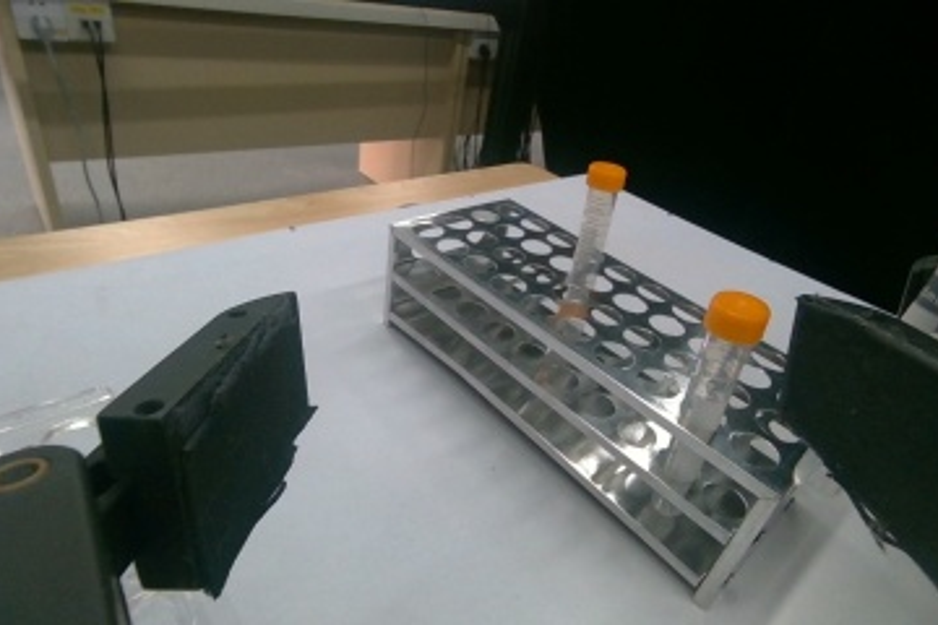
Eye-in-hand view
Q1. What does the orange cap located at (736, 319) measure across? Report lengths in mm. Leave out the unit.
A1. 20

Q2. Could you estimate how far the metal rack located at (592, 404) is from the camera? Report lengths in mm. Leave out the unit.
A2. 269

Q3. How far are the metal rack located at (592, 404) and the orange cap located at (736, 319) from each other? Report lengths in mm. Leave out the unit.
A3. 90

